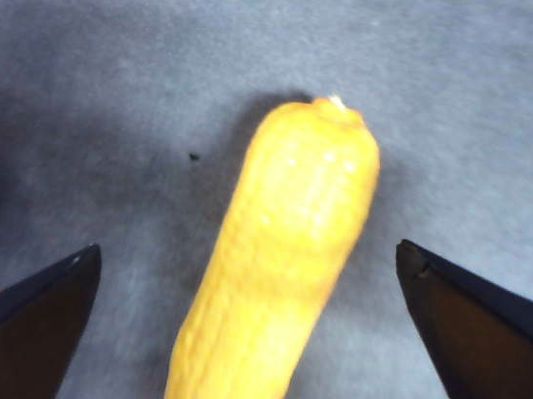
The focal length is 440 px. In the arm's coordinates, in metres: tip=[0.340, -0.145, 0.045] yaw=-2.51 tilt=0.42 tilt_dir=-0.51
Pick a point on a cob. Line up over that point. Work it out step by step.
Cob: pixel (282, 244)
Spot straight below the gripper: (249, 256)
Offset right in the picture ≈ 0.011 m
Offset up in the picture ≈ 0.005 m
Picture right, in the arm's axes = (cos(yaw), sin(yaw)) = (cos(-2.51), sin(-2.51)) = (-0.807, -0.590)
Picture up, in the arm's axes = (-sin(yaw), cos(yaw)) = (0.590, -0.807)
Move = offset right * picture right + offset up * picture up = 0.011 * (-0.807, -0.590) + 0.005 * (0.590, -0.807) = (-0.006, -0.011) m
Target = tip + move = (0.340, -0.145) + (-0.006, -0.011) = (0.334, -0.156) m
Length of the move = sqrt((-0.006)^2 + (-0.011)^2) = 0.013 m
Already lined up (within 0.02 m)? 0.013 < 0.02, so yes
